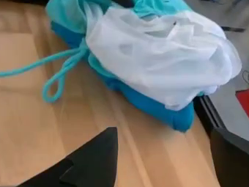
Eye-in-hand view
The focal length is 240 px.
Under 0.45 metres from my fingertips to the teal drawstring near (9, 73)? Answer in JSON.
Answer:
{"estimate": true}
